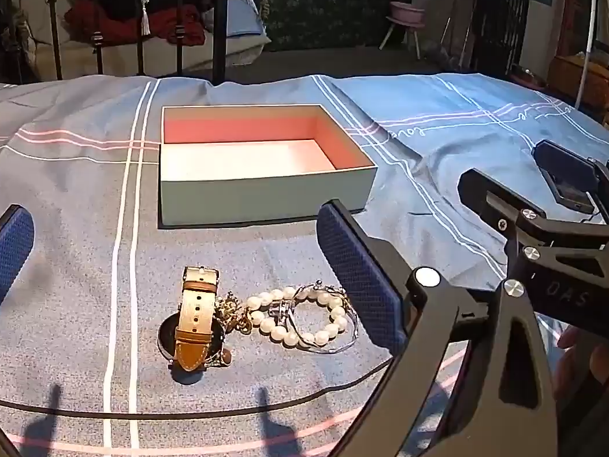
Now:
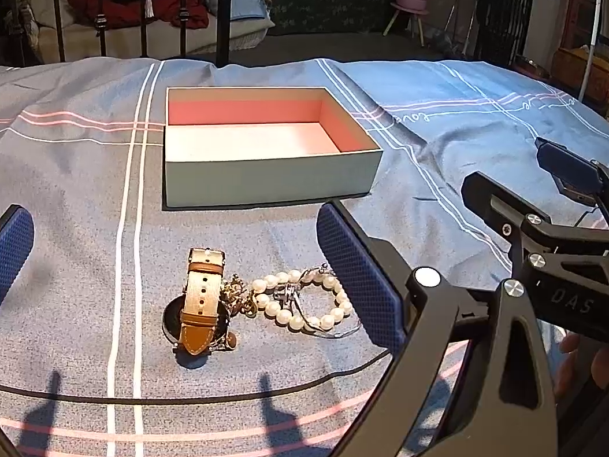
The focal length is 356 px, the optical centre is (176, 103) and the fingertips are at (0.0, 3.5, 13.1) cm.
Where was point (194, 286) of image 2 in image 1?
[188, 304]
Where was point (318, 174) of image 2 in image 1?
[313, 191]
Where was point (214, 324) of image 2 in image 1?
[208, 341]
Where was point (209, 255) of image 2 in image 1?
[203, 274]
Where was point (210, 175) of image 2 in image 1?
[205, 193]
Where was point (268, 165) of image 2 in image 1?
[264, 183]
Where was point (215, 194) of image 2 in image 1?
[210, 212]
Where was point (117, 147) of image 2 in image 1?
[113, 166]
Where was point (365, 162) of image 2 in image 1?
[360, 179]
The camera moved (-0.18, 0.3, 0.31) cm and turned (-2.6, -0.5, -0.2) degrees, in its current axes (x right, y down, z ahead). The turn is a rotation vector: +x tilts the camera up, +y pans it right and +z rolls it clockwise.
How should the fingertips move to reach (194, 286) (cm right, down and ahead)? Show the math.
Match in image 1: (188, 304)
Lens distortion: too large to triangulate
Depth by eye: about 15.9 cm
Right of the camera: about 0.9 cm
Down from the camera: about 9.1 cm
From the fingertips = (right, down, depth) - fingertips = (0.9, 9.1, 15.9) - (0.0, 3.5, 13.1) = (0.9, 5.6, 2.8) cm
Between the fingers? no
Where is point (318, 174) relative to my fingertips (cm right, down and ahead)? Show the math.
Match in image 1: (313, 191)
Lens distortion: too large to triangulate
Depth by eye: about 28.7 cm
Right of the camera: about 12.3 cm
Down from the camera: about 6.2 cm
From the fingertips = (right, down, depth) - fingertips = (12.3, 6.2, 28.7) - (0.0, 3.5, 13.1) = (12.3, 2.7, 15.6) cm
Between the fingers? no
